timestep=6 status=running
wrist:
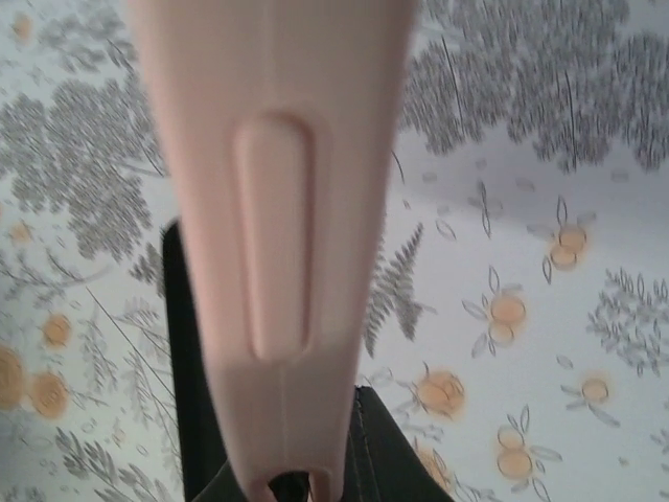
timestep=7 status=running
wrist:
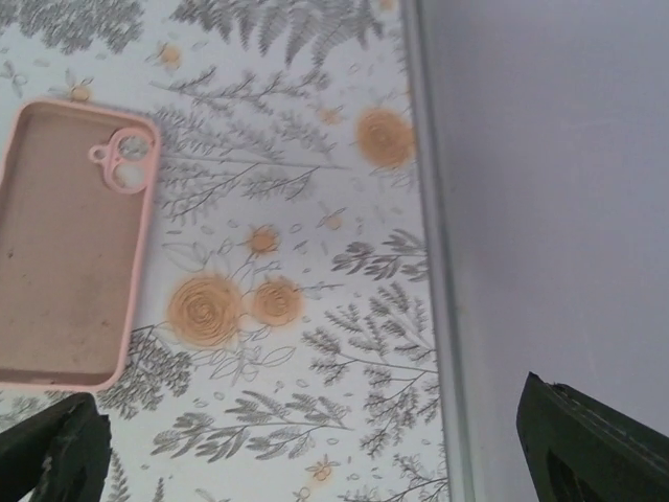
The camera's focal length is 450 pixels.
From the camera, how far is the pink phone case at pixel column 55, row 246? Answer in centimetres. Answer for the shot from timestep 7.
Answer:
23.0
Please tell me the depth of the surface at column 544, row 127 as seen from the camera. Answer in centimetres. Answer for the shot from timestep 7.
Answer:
28.7
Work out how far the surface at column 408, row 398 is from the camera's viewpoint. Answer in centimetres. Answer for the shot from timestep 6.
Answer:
19.5
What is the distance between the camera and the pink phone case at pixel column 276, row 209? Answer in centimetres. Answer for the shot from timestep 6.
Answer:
4.5
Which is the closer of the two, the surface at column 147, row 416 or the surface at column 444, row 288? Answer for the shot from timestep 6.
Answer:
surface at column 444, row 288
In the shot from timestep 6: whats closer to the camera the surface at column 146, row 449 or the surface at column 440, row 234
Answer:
surface at column 440, row 234
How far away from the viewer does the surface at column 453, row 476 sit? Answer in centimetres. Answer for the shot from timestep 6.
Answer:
18.9
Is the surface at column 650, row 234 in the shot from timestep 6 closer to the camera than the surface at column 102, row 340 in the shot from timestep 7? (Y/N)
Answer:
Y
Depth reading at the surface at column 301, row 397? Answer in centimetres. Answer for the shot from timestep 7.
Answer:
25.8
